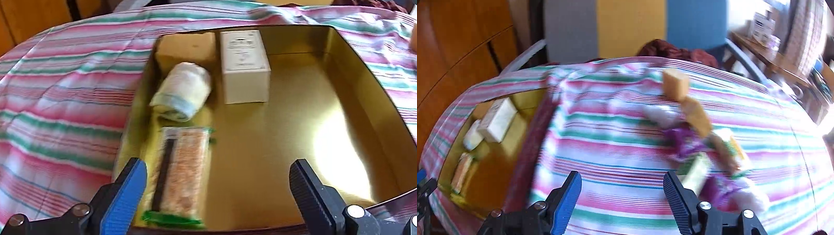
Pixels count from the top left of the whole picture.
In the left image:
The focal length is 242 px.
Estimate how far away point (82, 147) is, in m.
0.265
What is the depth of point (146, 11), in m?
0.510
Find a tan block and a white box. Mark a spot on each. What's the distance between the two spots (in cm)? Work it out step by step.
Tan block: pixel (188, 51), depth ≈ 31.3 cm
White box: pixel (245, 64), depth ≈ 27.4 cm
Gap across the image ≈ 7.4 cm
Depth gap = 31.3 − 27.4 = 3.9 cm
Straight-line distance = √(gap across the image² + depth gap²) = √(7.4² + 3.9²) = 8.4 cm
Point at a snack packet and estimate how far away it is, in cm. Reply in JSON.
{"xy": [180, 171], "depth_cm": 20.9}
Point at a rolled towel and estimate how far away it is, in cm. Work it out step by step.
Location: (184, 89)
Opposite edges: (166, 120), (200, 66)
Size in the image = √((200 − 166)² + (120 − 66)²) = 64 px
Actual size ≈ 7.5 cm
Depth = focal length × actual size / size in the image = 242 × 7.5 / 64 = 28.4 cm
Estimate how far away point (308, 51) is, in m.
0.366
